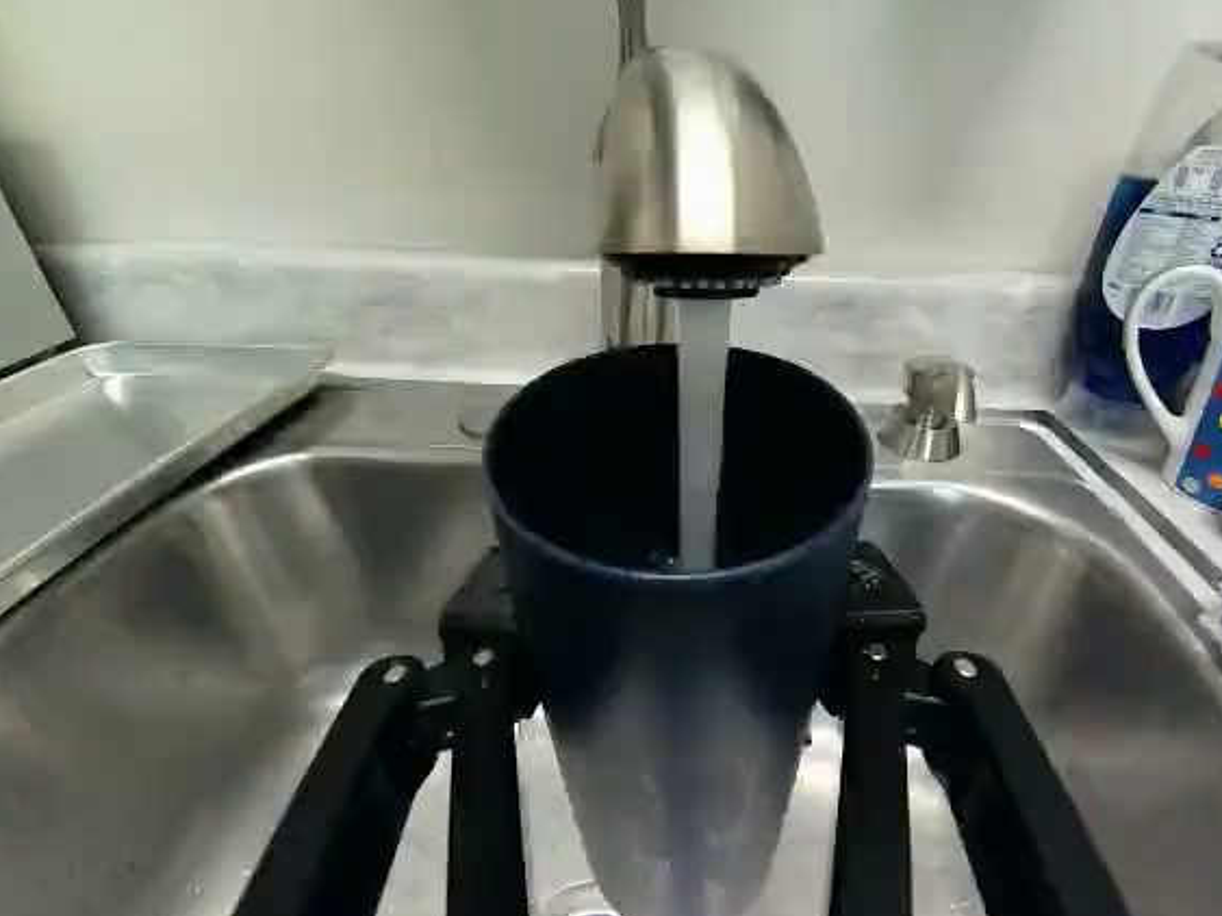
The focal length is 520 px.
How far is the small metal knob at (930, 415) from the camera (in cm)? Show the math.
Real size ≈ 6.6 cm
Edge pixels: (914, 458), (952, 361)
Size in the image = sqrt((952 - 914)^2 + (458 - 361)^2) = 104 px
Distance from the camera = focal length * real size / size in the image = 520 * 6.6 / 104 = 33.0 cm
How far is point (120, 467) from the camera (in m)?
0.320
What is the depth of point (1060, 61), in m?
0.332
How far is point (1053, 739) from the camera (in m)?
0.292
